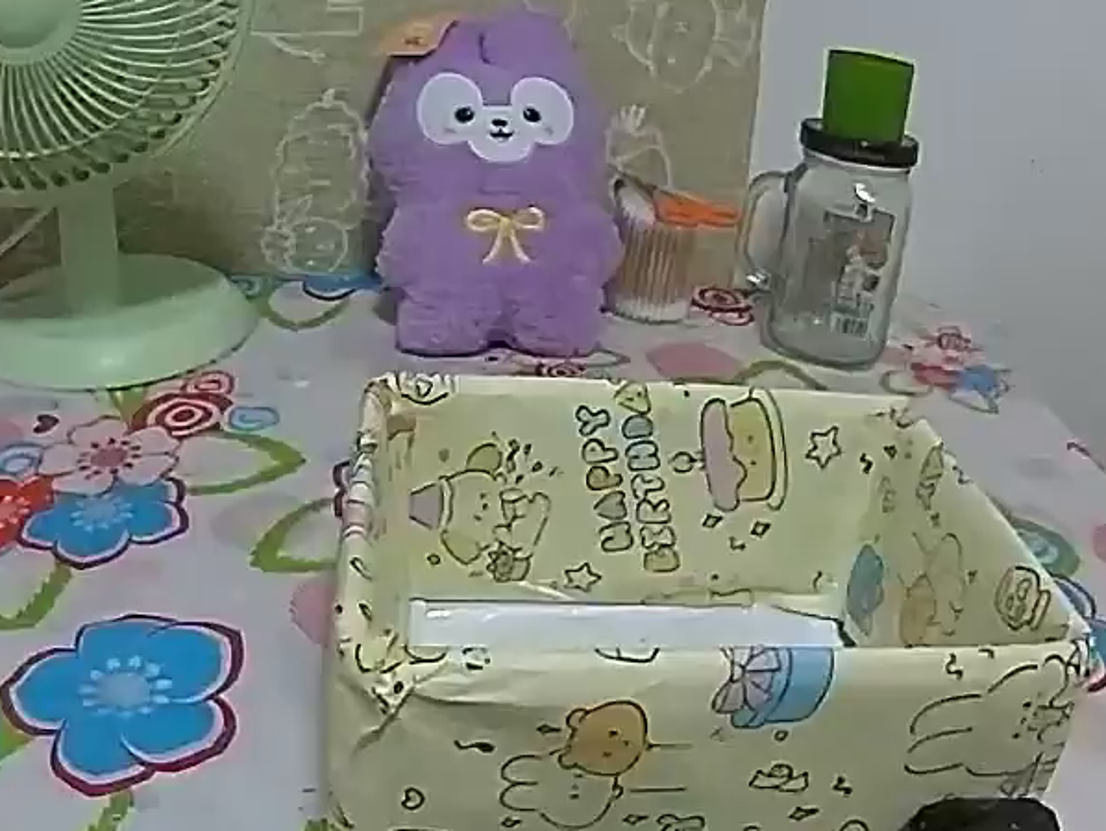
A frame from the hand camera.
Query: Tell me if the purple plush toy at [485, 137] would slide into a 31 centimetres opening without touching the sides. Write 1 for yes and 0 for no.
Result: 1
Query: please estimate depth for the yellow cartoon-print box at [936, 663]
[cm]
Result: ~26.0 centimetres
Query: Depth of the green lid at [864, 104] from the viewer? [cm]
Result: ~59.7 centimetres
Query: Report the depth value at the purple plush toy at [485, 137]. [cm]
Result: ~63.1 centimetres
